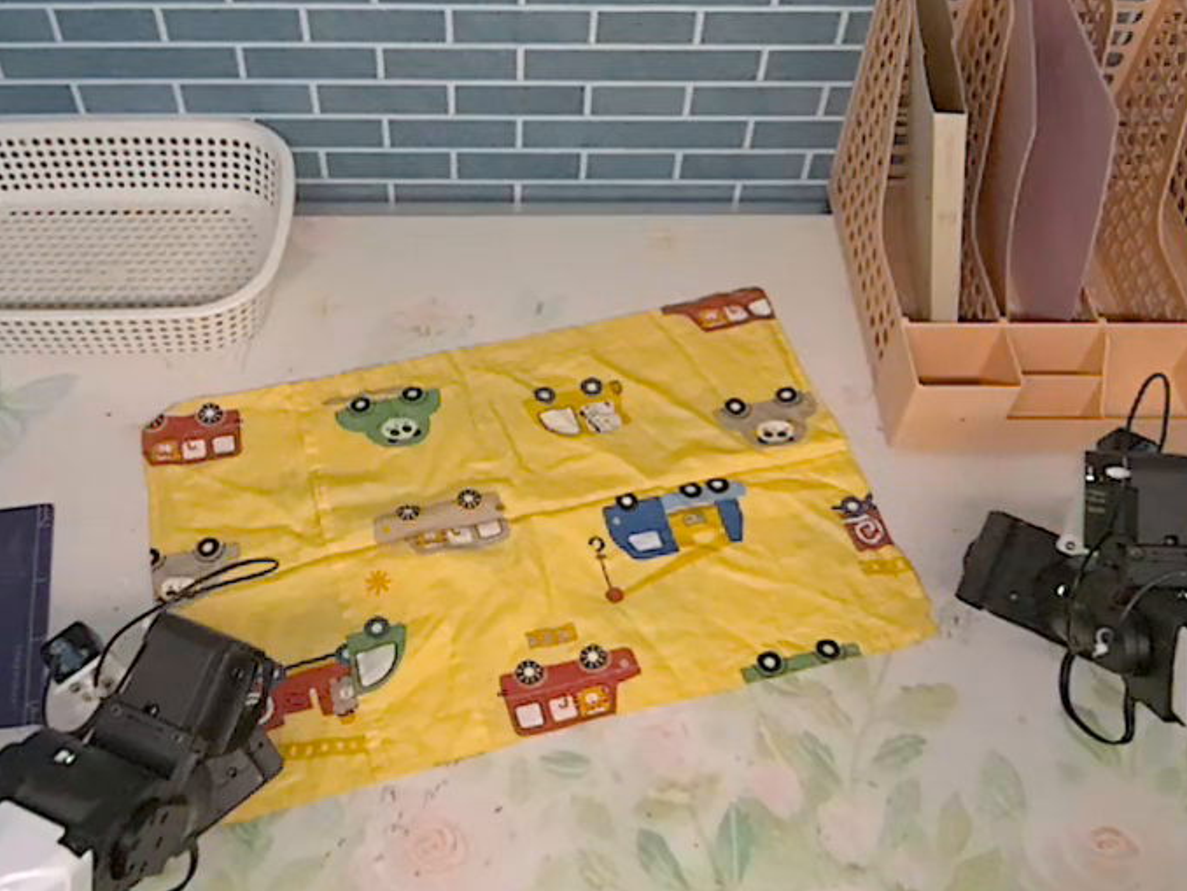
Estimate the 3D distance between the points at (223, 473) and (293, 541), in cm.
9.0
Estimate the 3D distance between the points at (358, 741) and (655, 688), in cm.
21.5
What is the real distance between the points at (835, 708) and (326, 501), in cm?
41.2
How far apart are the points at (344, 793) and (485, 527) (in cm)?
22.5
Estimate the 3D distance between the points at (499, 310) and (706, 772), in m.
0.442
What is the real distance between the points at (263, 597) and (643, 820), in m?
0.317
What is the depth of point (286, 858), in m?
0.854
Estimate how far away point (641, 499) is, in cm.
102.4
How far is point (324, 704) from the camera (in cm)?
91.9
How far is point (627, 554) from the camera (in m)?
0.997
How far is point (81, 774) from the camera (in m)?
0.606
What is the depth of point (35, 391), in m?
1.096
